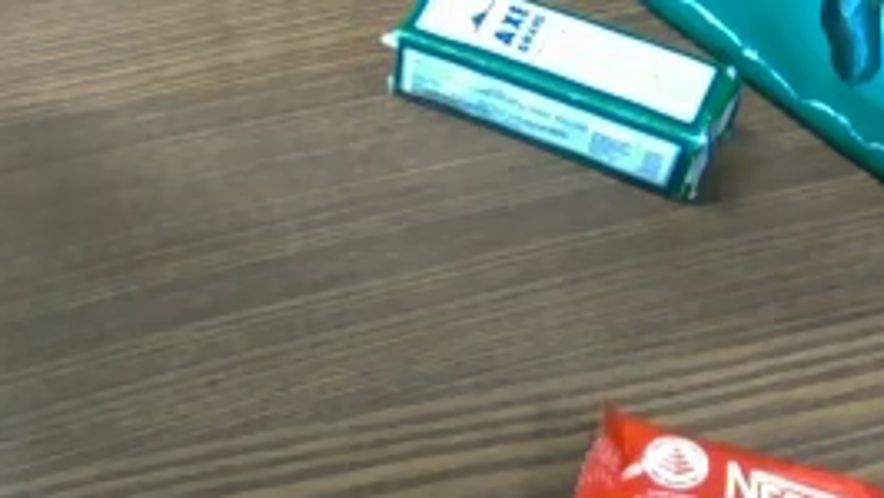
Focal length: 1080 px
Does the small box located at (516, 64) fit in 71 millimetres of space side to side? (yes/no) yes
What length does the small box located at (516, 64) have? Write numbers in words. ninety-three millimetres
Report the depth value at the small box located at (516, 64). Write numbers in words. three hundred one millimetres
